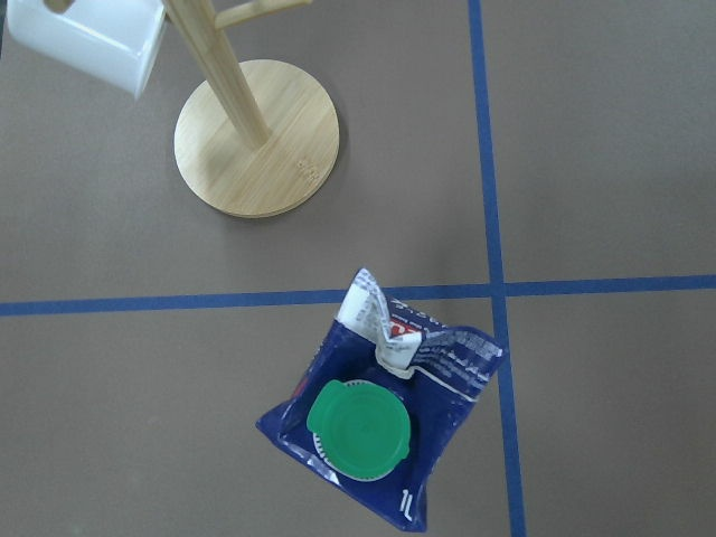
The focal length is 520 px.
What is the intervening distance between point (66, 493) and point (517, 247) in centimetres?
36.3

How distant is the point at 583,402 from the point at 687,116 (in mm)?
230

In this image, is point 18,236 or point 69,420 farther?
point 18,236

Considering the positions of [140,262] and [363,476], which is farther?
[140,262]

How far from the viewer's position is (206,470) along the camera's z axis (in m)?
0.359

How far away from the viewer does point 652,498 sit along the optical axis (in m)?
0.342

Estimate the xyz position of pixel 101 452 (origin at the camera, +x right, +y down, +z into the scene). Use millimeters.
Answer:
(-181, 127, 365)

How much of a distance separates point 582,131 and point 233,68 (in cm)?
25.9

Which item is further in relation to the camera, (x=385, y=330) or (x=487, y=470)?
(x=487, y=470)

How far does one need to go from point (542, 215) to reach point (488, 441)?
166mm

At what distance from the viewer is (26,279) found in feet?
1.287

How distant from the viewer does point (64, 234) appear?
1.304 feet

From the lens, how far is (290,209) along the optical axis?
1.268 ft

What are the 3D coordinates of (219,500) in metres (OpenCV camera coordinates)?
(-0.095, 0.156, 0.355)

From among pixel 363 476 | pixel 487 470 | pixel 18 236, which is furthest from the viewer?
pixel 18 236

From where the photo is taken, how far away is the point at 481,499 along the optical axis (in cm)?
34.7

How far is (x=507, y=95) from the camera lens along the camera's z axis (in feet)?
1.318

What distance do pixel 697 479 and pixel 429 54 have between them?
1.180 feet

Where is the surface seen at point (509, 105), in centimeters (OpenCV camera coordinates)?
(11.6, -12.8, 40.0)

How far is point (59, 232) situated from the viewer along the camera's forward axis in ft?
1.306

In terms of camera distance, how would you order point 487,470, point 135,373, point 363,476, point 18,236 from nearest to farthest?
point 363,476 → point 487,470 → point 135,373 → point 18,236

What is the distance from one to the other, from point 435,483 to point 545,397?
0.312 feet

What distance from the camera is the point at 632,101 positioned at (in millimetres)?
396
